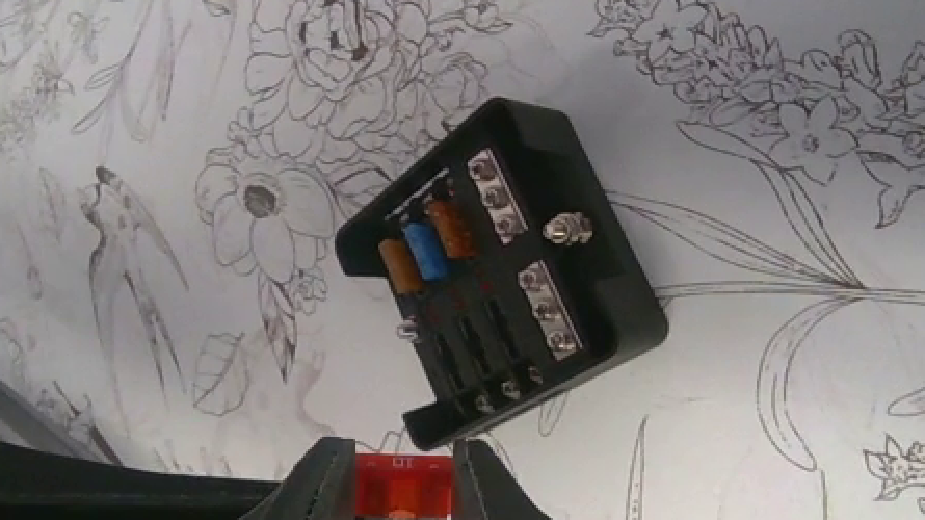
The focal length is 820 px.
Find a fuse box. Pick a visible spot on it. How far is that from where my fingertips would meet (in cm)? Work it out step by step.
Where the fingertips would meet: pixel (380, 459), depth ≈ 14.9 cm
Fuse box: pixel (499, 271), depth ≈ 25.7 cm
Forward = object depth − fingertip depth = 25.7 − 14.9 = 10.8 cm
Right of the fingertips ≈ 3.3 cm
Down from the fingertips ≈ -4.6 cm
Total distance = √(forward² + right² + down²) = √(10.8² + 3.3² + (-4.6)²) = 12.2 cm
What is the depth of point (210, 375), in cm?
41.4
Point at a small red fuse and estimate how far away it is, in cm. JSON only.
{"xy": [406, 485], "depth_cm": 15.0}
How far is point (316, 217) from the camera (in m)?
0.348
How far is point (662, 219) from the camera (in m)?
0.246
